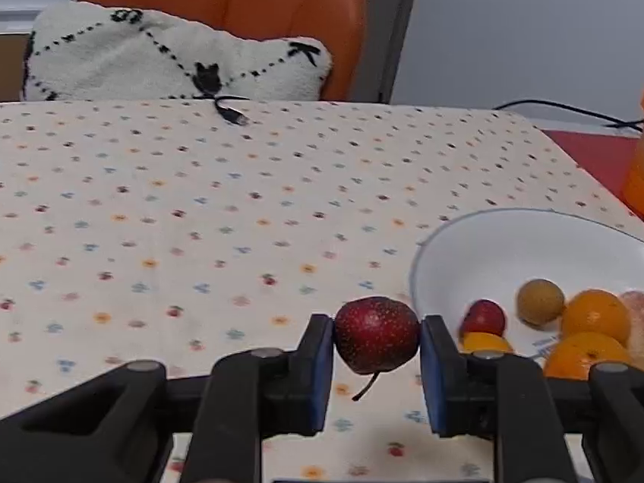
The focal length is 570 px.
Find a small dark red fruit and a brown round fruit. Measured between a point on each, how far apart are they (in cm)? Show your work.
Small dark red fruit: pixel (377, 334), depth ~ 14.2 cm
Brown round fruit: pixel (541, 301), depth ~ 28.5 cm
Offset in the image plane ~ 8.7 cm
Depth offset = 28.5 - 14.2 = 14.3 cm
Straight-line distance = sqrt(offset in the image plane**2 + depth offset**2) = sqrt(8.7**2 + 14.3**2) = 16.7 cm
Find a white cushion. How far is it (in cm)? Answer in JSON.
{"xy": [173, 61], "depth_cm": 74.9}
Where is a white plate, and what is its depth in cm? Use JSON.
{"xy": [545, 240], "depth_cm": 33.5}
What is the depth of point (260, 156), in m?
0.410
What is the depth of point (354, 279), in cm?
30.8
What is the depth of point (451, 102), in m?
1.603
